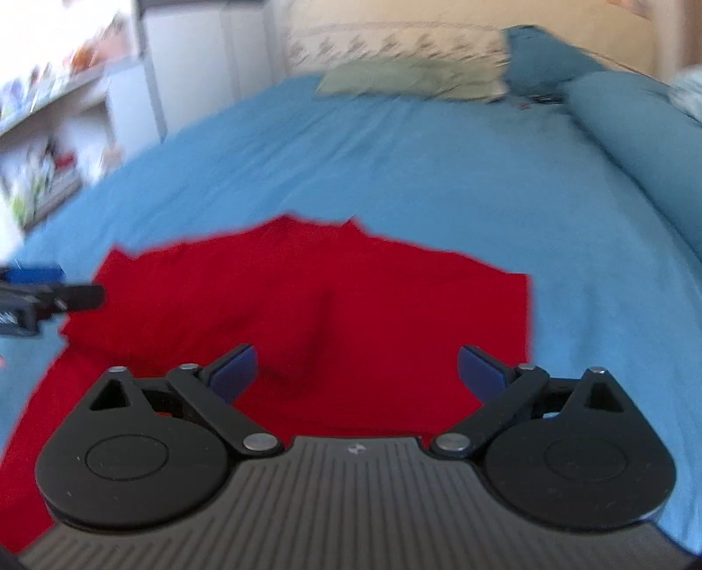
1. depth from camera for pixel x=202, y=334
26.5 centimeters
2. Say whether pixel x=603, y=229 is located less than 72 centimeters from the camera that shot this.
Yep
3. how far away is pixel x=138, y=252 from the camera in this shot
37.6 centimeters
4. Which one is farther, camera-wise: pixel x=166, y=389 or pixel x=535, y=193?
Pixel x=535, y=193
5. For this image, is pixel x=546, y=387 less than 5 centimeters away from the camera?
Nope
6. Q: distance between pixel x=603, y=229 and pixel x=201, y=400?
51.1 centimeters
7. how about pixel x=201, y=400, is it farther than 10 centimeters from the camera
Nope
